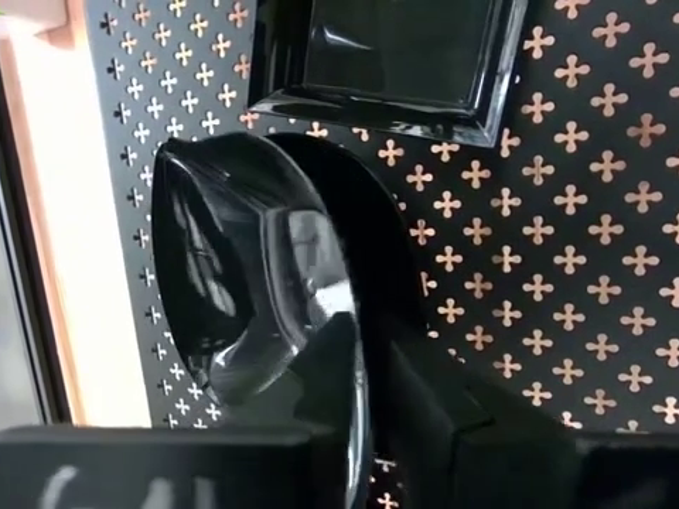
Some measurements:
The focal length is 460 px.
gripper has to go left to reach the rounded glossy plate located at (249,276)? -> yep
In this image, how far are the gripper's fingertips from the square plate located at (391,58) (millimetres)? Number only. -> 72
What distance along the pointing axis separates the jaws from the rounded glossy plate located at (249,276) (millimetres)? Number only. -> 24
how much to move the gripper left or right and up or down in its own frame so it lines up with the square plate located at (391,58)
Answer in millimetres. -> right 6 and up 64
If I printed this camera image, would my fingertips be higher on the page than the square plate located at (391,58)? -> nope
